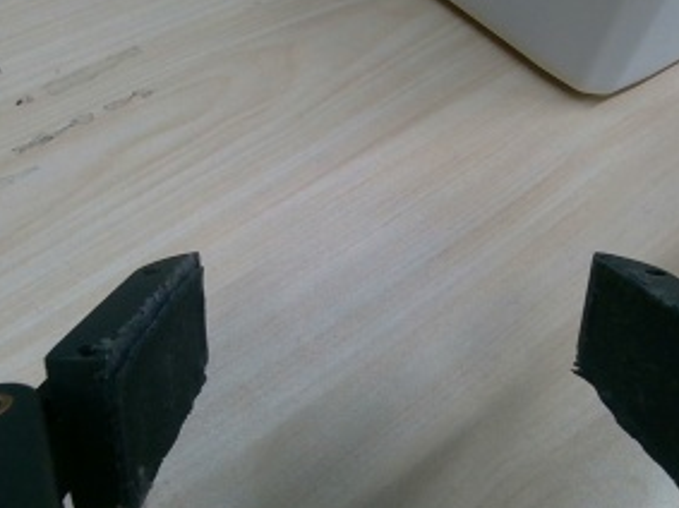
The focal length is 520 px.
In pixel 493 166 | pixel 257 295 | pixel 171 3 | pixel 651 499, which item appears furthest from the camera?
pixel 171 3

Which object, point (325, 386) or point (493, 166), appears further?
point (493, 166)

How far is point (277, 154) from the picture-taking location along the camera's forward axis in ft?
0.594

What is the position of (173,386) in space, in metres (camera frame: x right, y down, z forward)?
(-0.026, 0.021, 0.083)

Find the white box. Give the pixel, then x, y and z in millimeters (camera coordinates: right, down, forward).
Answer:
(608,22), at (84, -72, 159)

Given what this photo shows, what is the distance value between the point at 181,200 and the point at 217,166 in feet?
0.057

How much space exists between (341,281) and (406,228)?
2.7 cm

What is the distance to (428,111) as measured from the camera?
0.190m

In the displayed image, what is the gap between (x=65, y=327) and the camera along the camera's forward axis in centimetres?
14.9

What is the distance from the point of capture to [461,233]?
0.162 metres

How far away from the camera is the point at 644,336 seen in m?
0.081

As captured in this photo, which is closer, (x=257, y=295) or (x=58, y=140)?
(x=257, y=295)

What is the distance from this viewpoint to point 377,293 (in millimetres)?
152

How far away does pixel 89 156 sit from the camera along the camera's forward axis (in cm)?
18.3

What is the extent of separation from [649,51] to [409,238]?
0.102 meters

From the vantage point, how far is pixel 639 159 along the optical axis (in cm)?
17.5

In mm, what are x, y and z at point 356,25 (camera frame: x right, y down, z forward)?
(7, -97, 218)
